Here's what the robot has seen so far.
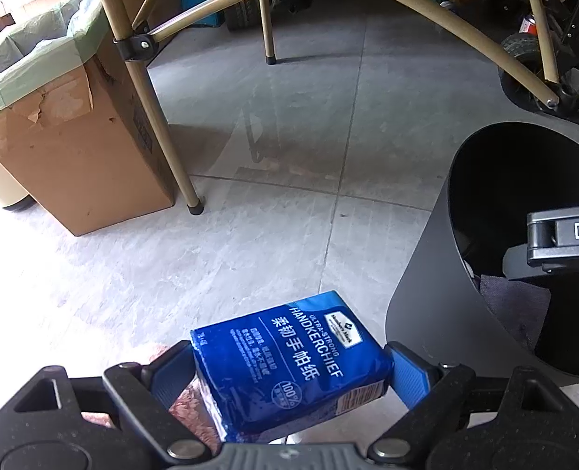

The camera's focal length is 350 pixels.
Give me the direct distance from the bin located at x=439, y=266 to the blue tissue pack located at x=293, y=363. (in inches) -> 5.6 inches
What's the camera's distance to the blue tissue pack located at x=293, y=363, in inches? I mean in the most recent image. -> 4.9 inches
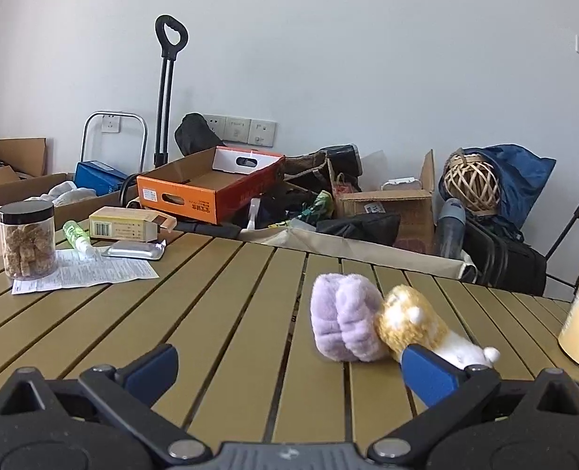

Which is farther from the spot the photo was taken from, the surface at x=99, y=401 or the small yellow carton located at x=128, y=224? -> The small yellow carton located at x=128, y=224
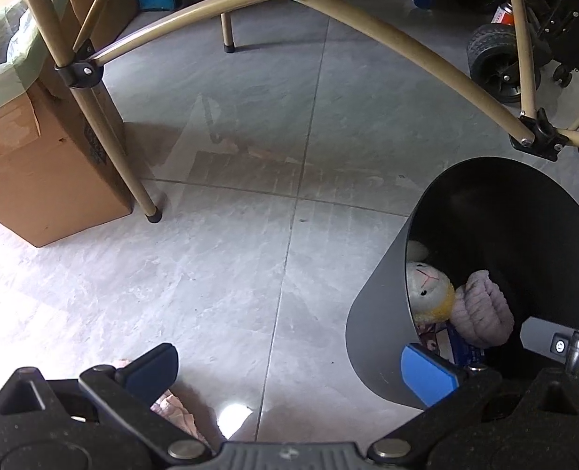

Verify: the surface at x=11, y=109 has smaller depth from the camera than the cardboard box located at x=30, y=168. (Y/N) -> Y
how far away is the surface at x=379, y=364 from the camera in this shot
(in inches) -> 11.8 inches
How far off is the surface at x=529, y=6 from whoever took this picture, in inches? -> 19.0 inches
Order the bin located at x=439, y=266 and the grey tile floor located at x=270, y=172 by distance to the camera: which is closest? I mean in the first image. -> The bin
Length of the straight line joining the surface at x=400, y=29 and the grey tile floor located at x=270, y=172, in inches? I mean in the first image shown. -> 24.4 inches
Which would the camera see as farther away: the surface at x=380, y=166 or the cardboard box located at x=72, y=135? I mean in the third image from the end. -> The surface at x=380, y=166
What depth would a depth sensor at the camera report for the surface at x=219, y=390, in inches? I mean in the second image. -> 10.5 inches
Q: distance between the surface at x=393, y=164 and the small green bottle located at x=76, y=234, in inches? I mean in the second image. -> 38.1 inches
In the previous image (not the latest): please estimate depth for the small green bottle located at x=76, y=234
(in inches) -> 19.6 inches
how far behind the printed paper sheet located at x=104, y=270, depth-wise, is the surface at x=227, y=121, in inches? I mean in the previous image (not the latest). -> 28.2 inches
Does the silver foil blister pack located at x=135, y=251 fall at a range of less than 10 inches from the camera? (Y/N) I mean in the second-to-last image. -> N
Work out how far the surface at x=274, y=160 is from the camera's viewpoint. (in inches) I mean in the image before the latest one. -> 37.1 inches
